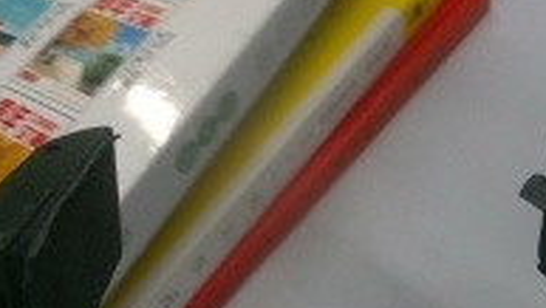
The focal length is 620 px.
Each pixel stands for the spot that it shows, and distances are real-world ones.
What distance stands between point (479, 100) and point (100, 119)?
4.15 inches

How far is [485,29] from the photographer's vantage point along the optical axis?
0.630ft

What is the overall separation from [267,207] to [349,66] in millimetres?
43

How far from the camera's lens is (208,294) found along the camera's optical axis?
0.150 meters

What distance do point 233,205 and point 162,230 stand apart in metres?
0.017

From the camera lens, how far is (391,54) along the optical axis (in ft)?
0.575

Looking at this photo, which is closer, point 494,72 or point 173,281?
point 173,281

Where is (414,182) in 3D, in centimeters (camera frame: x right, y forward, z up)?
(3.8, 16.6, -0.7)

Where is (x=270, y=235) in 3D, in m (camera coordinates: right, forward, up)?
(-0.001, 0.159, -0.021)

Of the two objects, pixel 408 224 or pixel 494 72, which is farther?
pixel 494 72

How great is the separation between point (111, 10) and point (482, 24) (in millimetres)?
114

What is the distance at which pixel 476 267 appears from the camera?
0.148 m

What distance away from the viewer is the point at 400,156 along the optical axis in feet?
0.564

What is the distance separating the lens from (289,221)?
16.3 cm

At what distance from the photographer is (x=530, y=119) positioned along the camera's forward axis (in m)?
0.168

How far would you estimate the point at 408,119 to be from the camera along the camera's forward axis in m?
0.179

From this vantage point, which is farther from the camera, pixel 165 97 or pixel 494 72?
pixel 494 72
